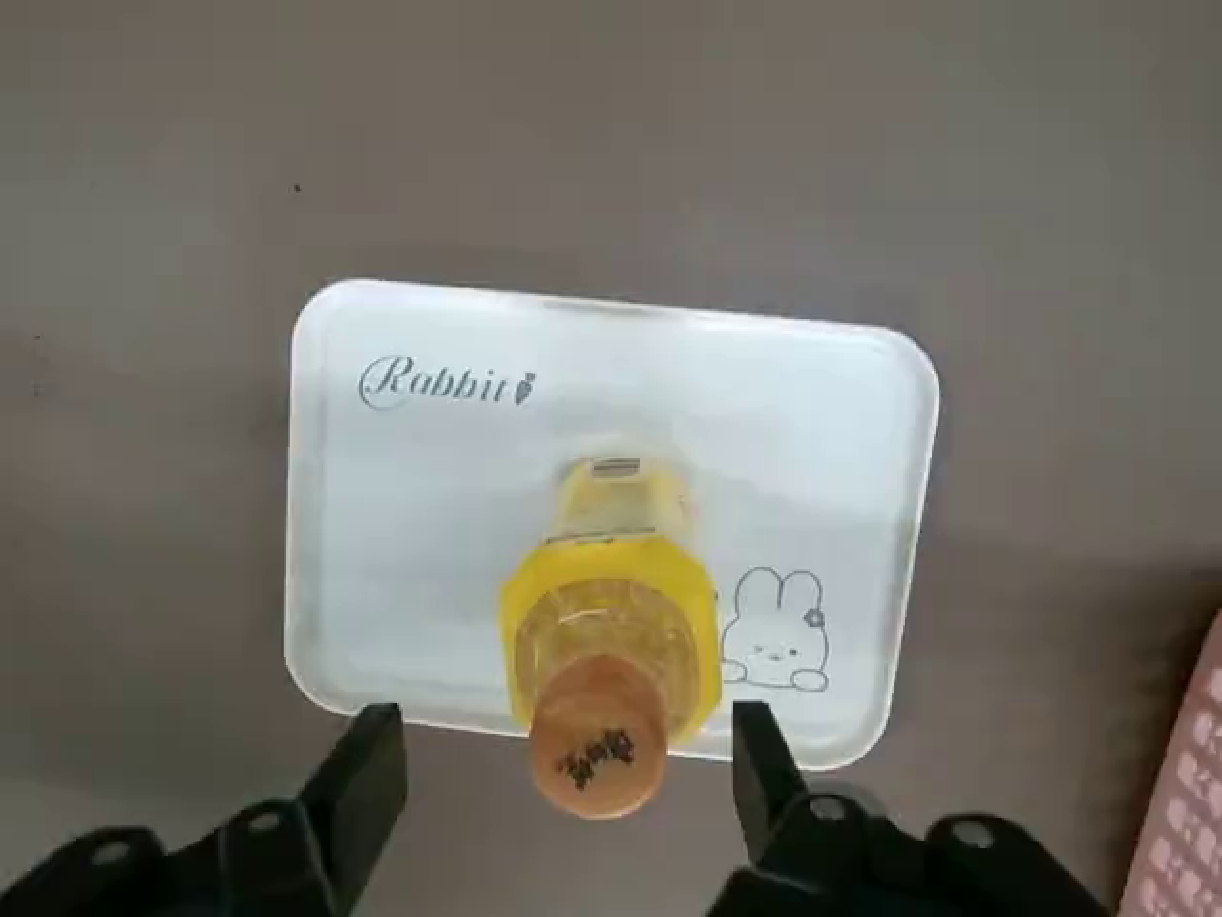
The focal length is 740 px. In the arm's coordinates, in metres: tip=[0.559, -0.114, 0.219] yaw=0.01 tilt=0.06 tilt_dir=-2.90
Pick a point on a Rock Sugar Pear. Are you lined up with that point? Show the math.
Rock Sugar Pear: at (610, 640)
Where the gripper would land: (572, 720)
Error right in the picture ≈ 0.007 m
Error up in the picture ≈ 0.010 m
Picture right, in the arm's axes = (cos(yaw), sin(yaw)) = (cos(0.01), sin(0.01)) = (1.000, 0.010)
Picture up, in the arm's axes = (-sin(yaw), cos(yaw)) = (-0.010, 1.000)
Move = error right · picture right + error up · picture up = 0.007 · (1.000, 0.010) + 0.010 · (-0.010, 1.000) = (0.007, 0.010) m
Goal = tip + move = (0.559, -0.114) + (0.007, 0.010) = (0.566, -0.104) m
Distance to move = √(0.007² + 0.010²) = 0.012 m
Lined up (within 0.02 m)? 0.012 < 0.02, so yes
